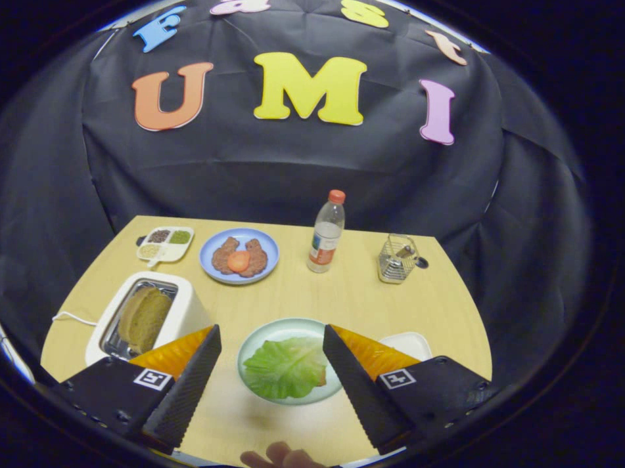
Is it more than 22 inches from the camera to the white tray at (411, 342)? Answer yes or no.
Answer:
No
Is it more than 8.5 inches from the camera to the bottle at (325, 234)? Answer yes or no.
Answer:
Yes
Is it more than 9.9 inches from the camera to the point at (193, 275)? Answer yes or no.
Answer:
Yes
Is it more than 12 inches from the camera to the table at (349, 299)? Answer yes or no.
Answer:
Yes
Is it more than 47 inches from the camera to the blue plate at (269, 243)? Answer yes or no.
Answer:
No
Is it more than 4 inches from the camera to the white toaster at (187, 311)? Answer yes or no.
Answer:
Yes
